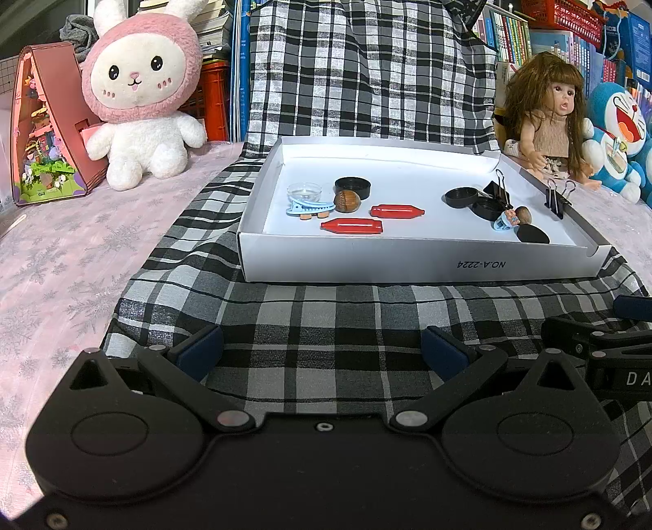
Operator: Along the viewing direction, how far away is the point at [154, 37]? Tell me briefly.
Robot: 24.2 centimeters from the camera.
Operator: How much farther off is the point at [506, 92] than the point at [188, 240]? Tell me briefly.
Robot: Roughly 19.1 centimeters farther from the camera.
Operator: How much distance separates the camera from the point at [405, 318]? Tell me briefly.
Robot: About 16.0 centimeters from the camera.
